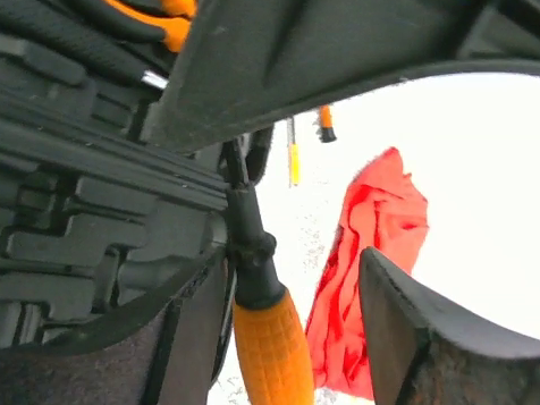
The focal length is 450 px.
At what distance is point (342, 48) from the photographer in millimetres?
107

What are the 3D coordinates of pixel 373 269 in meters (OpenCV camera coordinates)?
(0.028, 0.018, 0.121)

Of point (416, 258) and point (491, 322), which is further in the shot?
point (416, 258)

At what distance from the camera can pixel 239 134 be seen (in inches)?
4.71

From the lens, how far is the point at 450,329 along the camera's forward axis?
0.076 m

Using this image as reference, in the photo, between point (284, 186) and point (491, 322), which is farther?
point (284, 186)

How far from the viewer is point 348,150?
1.699ft

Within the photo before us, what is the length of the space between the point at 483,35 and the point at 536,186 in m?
0.619

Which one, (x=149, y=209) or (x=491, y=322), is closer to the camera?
(x=491, y=322)

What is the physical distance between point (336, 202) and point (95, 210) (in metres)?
0.306

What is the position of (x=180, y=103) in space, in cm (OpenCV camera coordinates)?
(-2.3, -2.5, 11.5)

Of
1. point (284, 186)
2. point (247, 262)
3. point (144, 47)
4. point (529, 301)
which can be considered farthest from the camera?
point (529, 301)

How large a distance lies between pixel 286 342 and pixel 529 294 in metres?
0.571

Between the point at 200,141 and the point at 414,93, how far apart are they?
24.01 inches

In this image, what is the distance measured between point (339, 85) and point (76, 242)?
188 mm

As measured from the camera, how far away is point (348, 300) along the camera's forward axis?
508 millimetres

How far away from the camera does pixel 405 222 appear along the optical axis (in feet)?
1.935

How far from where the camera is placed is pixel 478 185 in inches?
26.29

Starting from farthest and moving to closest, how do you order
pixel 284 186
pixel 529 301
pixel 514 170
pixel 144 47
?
pixel 514 170, pixel 529 301, pixel 284 186, pixel 144 47

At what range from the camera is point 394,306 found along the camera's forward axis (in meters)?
0.095

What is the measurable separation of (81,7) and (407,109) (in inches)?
20.13

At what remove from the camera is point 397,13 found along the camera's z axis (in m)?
0.102

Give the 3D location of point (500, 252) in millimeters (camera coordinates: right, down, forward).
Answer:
(336, 73, 627)
